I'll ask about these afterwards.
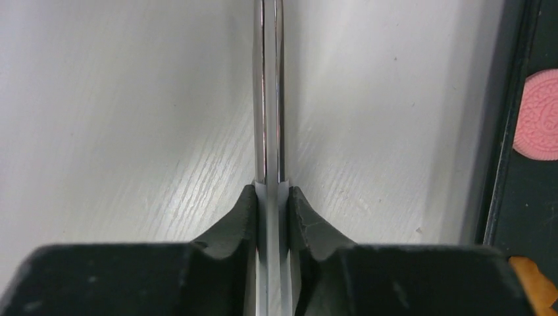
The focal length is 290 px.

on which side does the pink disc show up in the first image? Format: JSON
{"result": "right"}
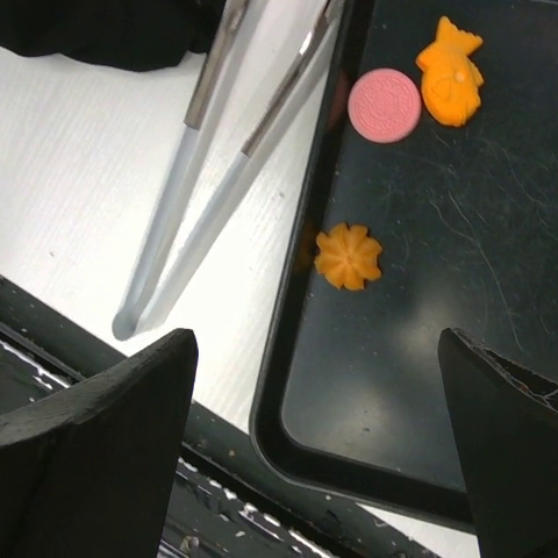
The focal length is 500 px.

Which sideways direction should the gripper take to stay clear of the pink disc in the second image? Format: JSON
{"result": "left"}
